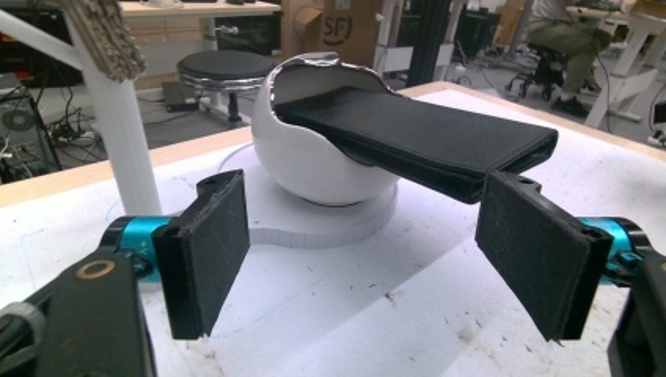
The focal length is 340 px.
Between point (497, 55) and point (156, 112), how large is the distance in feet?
11.68

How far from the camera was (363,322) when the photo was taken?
211mm

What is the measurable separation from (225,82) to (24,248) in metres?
0.85

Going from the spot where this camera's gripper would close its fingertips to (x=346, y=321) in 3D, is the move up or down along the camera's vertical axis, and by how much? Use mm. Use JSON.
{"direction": "down", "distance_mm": 75}

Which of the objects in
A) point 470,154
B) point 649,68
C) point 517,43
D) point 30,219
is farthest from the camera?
point 517,43

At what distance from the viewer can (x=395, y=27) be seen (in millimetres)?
2262

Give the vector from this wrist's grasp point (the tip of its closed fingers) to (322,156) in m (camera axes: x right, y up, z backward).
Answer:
(-0.017, 0.029, -0.114)

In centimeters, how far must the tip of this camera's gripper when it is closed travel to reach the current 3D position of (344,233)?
15.4

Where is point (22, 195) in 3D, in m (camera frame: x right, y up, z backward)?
(-0.258, -0.006, -0.282)

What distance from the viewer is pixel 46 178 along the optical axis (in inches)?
12.06

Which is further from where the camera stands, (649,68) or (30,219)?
(649,68)

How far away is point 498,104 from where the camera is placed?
2.114 feet

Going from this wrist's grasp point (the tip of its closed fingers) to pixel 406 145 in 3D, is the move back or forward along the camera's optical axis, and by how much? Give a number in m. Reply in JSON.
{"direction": "forward", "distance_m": 0.089}

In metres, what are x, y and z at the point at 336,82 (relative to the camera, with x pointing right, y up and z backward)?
(0.003, 0.096, -0.310)

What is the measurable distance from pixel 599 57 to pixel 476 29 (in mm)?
1457

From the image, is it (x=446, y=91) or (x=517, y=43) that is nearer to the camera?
(x=446, y=91)

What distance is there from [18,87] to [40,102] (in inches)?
35.06

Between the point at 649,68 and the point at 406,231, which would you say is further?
the point at 649,68

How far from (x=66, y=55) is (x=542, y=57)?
3526 millimetres

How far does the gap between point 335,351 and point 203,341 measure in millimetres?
74

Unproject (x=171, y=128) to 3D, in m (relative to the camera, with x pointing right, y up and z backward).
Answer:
(-0.859, 0.322, -1.811)

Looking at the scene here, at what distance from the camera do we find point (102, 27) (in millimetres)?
147

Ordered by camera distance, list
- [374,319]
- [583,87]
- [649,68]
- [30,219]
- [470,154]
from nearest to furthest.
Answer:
[470,154]
[374,319]
[30,219]
[649,68]
[583,87]

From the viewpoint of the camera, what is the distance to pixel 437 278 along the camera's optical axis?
9.74 inches

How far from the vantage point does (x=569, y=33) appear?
8.407ft

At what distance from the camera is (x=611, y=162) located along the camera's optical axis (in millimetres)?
449

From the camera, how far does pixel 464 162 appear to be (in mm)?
180
